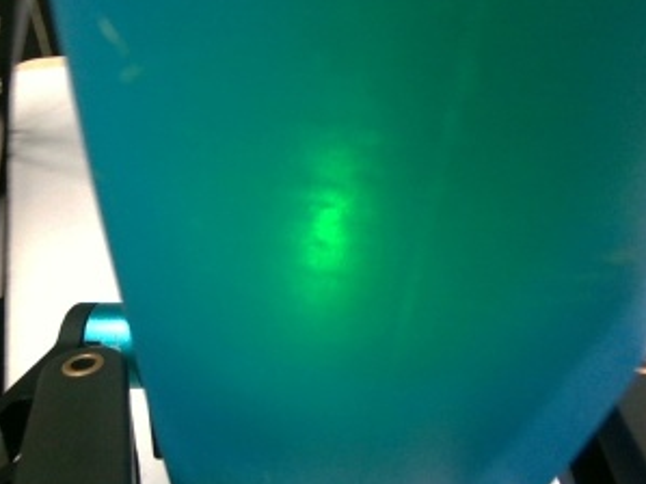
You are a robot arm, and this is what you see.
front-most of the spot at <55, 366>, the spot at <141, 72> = spot at <141, 72>
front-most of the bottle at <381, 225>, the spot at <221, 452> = bottle at <381, 225>
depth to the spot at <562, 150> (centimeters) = 4.3
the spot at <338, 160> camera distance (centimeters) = 4.2
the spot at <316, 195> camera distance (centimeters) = 4.3
